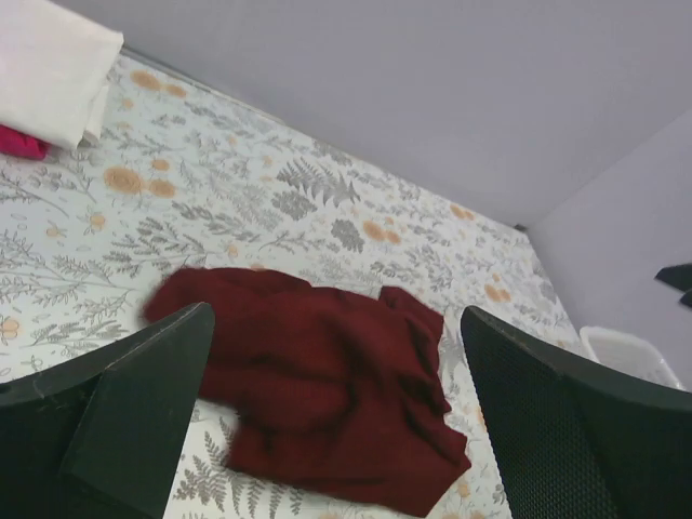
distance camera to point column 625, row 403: 7 cm
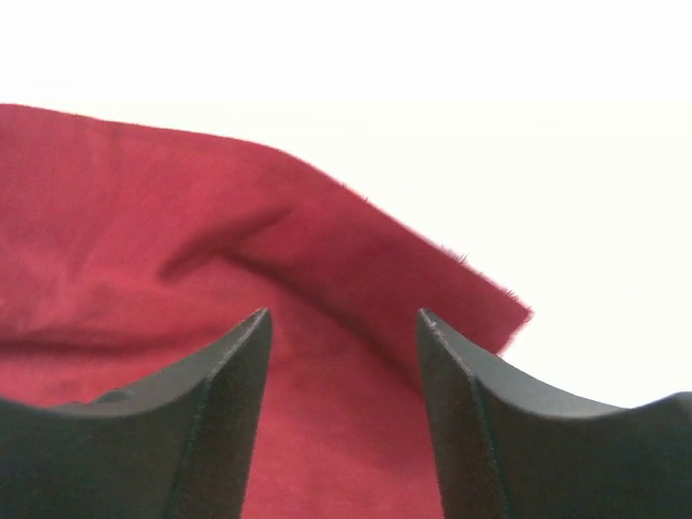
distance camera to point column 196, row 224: 18 cm
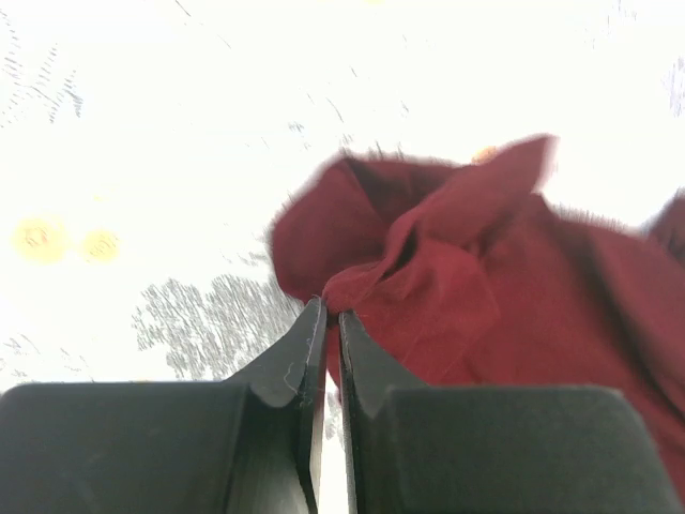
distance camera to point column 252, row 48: 30 cm
